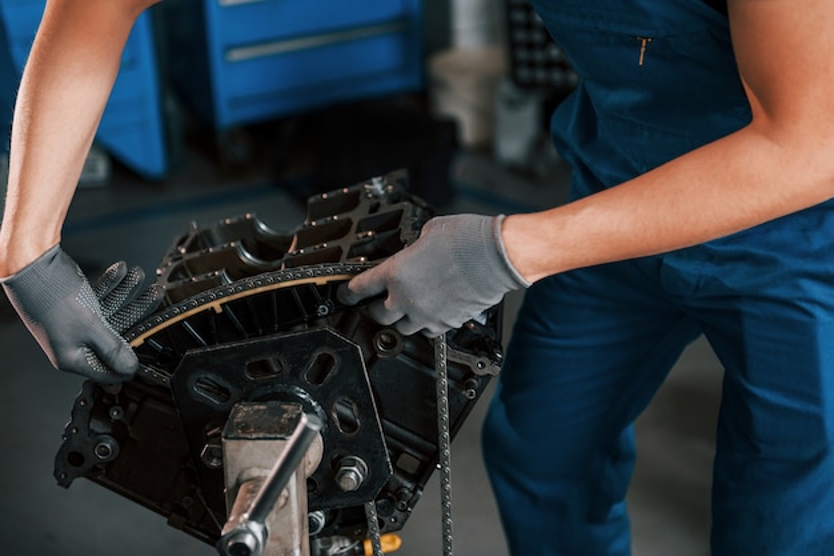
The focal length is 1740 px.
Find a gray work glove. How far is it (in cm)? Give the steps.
Location: (438, 276)
Opposite edges: (343, 302), (504, 251)
Apparent size = √((504 - 343)² + (302 - 251)²) = 169 px
Physical size ≈ 15.9 cm
Distance = focal length · physical size / apparent size = 1740 · 15.9 / 169 = 163.7 cm
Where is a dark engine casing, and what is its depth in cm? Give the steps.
Location: (279, 356)
Opposite edges: (59, 456), (498, 308)
Apparent size = √((498 - 59)² + (456 - 308)²) = 463 px
Physical size ≈ 45.8 cm
Distance = focal length · physical size / apparent size = 1740 · 45.8 / 463 = 172.1 cm
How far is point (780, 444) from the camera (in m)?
1.73
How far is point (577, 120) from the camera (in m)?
1.88
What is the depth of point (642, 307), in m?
1.85
